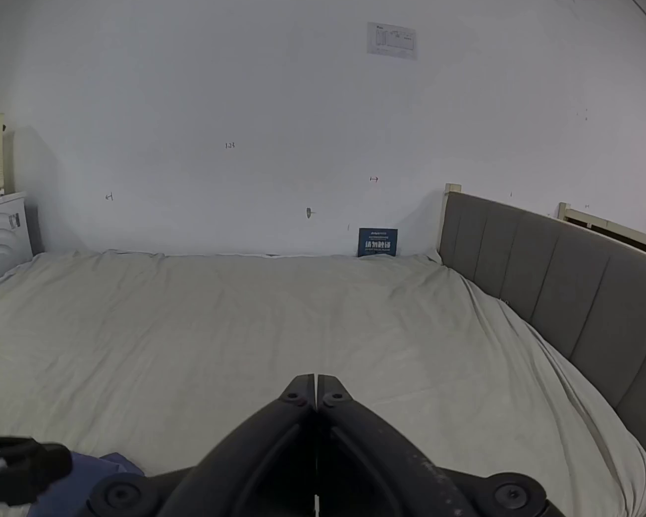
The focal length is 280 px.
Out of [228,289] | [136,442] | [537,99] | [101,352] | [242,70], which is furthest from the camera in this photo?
[537,99]

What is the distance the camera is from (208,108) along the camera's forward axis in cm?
101.5

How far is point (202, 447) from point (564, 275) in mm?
762

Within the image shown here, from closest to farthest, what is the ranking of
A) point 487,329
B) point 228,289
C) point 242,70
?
point 487,329 → point 228,289 → point 242,70

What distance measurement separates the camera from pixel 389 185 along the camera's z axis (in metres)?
1.17

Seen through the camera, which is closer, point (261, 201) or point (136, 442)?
point (136, 442)

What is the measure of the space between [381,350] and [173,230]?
1.06m

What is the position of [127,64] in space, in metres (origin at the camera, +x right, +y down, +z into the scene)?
(-0.918, -0.905, 0.893)

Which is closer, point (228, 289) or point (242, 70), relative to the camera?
point (228, 289)

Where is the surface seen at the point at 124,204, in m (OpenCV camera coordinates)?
(-0.948, -0.255, 1.109)

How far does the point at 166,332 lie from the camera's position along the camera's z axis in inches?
22.91

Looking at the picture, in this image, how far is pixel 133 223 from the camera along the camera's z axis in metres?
1.14

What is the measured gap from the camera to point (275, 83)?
39.49 inches

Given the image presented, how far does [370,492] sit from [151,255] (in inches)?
49.91

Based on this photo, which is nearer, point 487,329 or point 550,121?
point 487,329

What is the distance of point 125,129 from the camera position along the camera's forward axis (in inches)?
39.36

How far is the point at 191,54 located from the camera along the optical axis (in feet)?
3.03

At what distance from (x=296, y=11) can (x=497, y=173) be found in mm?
1189

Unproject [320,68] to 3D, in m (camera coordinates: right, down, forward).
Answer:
(-0.011, -0.784, 0.993)

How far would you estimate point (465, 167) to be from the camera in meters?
1.16

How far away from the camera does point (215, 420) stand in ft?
1.25

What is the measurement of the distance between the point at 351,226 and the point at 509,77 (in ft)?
3.70

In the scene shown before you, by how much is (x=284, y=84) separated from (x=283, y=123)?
6.81 inches
